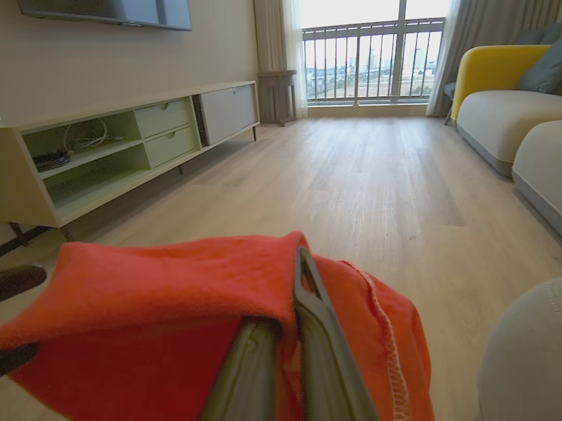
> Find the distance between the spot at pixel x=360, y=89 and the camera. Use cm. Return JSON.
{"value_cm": 374.9}
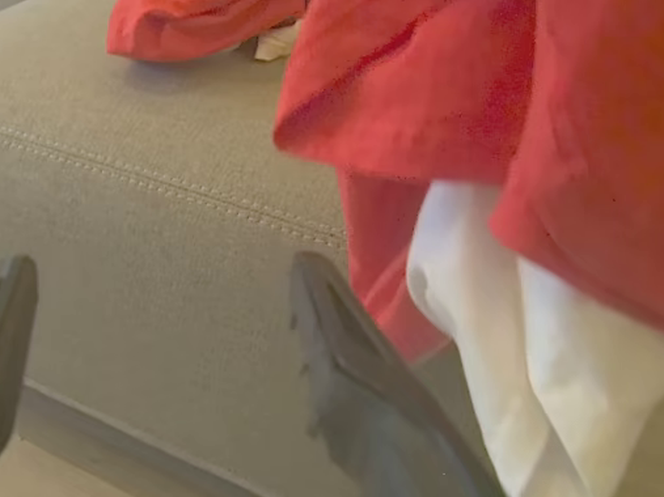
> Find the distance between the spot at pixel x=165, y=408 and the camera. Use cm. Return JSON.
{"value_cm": 47.3}
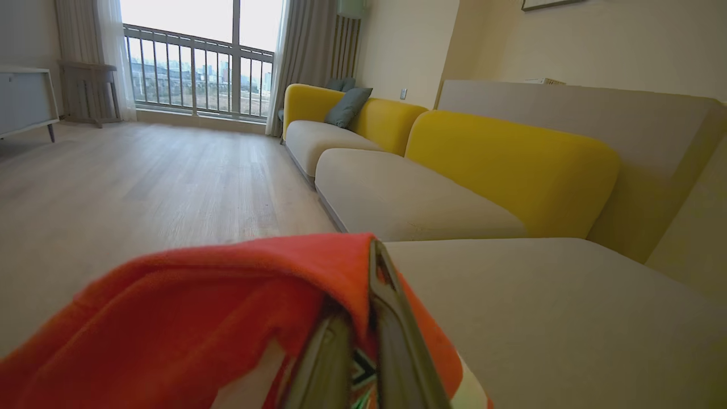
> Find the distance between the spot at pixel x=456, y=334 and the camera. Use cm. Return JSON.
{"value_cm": 39.7}
